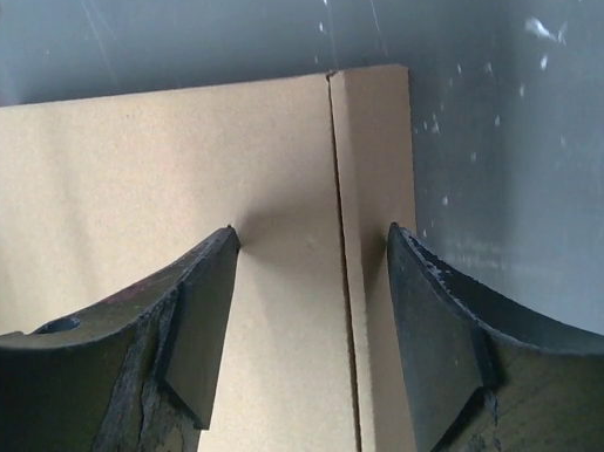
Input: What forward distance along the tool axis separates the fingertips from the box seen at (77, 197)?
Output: 1.3 inches
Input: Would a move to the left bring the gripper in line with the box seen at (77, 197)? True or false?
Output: true
